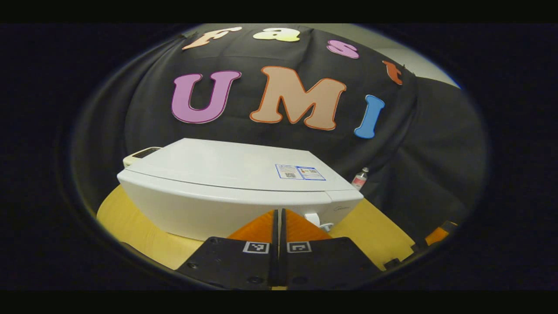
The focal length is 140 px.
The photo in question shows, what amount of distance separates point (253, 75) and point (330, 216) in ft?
1.68

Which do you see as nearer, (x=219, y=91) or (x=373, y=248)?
(x=373, y=248)

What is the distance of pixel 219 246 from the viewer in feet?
0.22

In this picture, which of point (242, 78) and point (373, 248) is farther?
point (242, 78)

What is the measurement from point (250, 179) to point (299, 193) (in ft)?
0.23

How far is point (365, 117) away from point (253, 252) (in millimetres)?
651

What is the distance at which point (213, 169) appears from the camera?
7.59 inches

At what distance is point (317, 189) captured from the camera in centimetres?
19.2

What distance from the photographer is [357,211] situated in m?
0.47

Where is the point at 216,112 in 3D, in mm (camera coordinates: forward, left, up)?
(443, 225, 192)

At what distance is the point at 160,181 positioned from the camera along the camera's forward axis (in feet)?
0.43

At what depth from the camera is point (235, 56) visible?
37.3cm

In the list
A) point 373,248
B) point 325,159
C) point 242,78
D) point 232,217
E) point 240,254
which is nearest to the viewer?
point 240,254

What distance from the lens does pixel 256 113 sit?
1.498 ft

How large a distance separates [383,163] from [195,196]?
80.4cm

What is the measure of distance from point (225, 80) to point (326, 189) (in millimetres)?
497

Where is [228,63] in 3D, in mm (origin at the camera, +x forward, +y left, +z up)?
(376, 190, 407)

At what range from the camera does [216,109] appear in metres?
0.44

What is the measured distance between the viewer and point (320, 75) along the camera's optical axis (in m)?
0.43

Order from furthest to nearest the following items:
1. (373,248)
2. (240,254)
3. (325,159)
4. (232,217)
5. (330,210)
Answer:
(325,159) → (373,248) → (330,210) → (232,217) → (240,254)

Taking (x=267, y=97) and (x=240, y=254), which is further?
(x=267, y=97)

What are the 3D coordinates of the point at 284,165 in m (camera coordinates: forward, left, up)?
(0.261, -0.009, -0.014)

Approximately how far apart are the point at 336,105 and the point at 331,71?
0.17 metres
